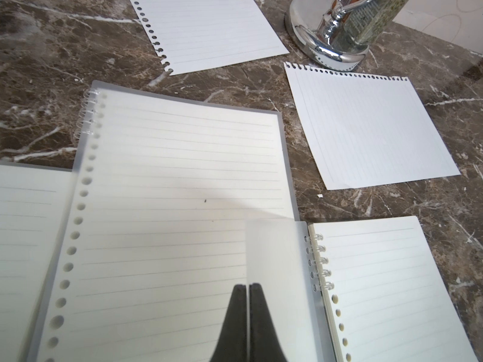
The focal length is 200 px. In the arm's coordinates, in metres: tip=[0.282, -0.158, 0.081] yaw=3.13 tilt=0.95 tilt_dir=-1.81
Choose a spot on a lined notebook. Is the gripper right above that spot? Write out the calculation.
Lined notebook: pixel (393, 319)
Where the gripper would land: (219, 290)
Offset right in the image ≈ 0.161 m
Offset up in the image ≈ -0.025 m
Image right, in the arm's axes = (cos(yaw), sin(yaw)) = (cos(3.13), sin(3.13)) = (-1.000, 0.012)
Image up, in the arm's axes = (-sin(yaw), cos(yaw)) = (-0.012, -1.000)
Move = offset right × image right + offset up × image up = 0.161 × (-1.000, 0.012) + (-0.025) × (-0.012, -1.000) = (-0.161, 0.027) m
Target = tip + move = (0.282, -0.158) + (-0.161, 0.027) = (0.121, -0.131) m
Length of the move = √((-0.161)² + 0.027²) = 0.163 m
Lined up (within 0.02 m)? 0.163 ≥ 0.02, so no
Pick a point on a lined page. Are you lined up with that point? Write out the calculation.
Lined page: pixel (208, 34)
Where the gripper would land: (219, 290)
Offset right in the image ≈ -0.029 m
Offset up in the image ≈ 0.276 m
Image right, in the arm's axes = (cos(yaw), sin(yaw)) = (cos(3.13), sin(3.13)) = (-1.000, 0.012)
Image up, in the arm's axes = (-sin(yaw), cos(yaw)) = (-0.012, -1.000)
Move = offset right × image right + offset up × image up = -0.029 × (-1.000, 0.012) + 0.276 × (-0.012, -1.000) = (0.026, -0.276) m
Target = tip + move = (0.282, -0.158) + (0.026, -0.276) = (0.308, -0.434) m
Length of the move = √(0.026² + (-0.276)²) = 0.277 m
Lined up (within 0.02 m)? 0.277 ≥ 0.02, so no
